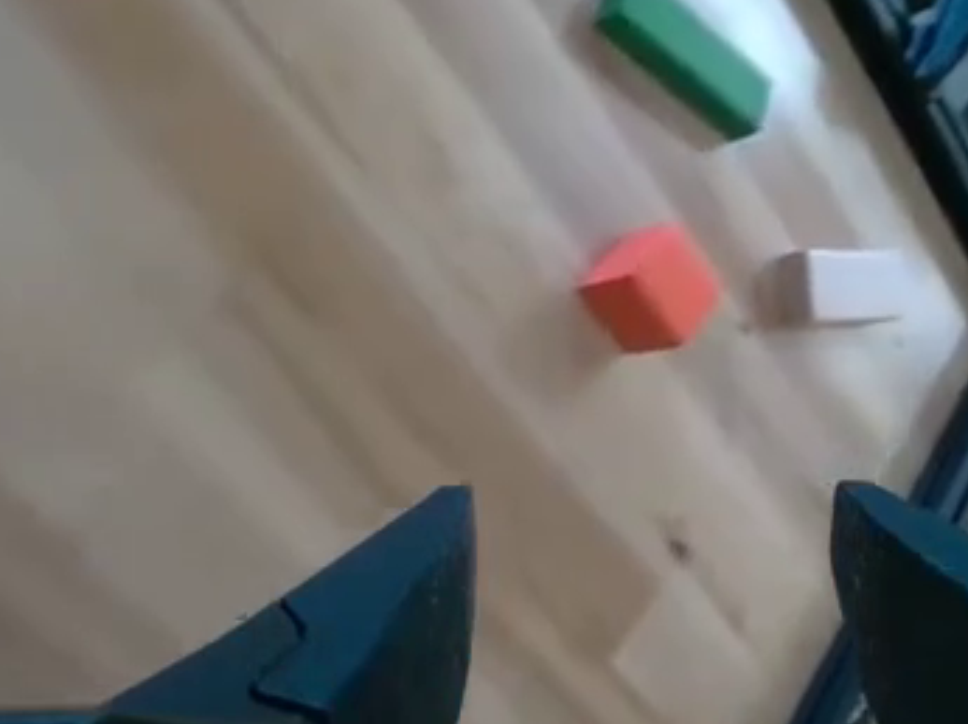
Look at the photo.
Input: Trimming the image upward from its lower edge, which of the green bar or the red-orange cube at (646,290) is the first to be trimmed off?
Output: the red-orange cube
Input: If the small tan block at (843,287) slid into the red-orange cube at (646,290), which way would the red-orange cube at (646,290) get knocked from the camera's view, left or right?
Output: left
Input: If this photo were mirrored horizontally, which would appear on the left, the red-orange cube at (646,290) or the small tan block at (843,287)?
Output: the small tan block
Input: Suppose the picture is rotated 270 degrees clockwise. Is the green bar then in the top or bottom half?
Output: top
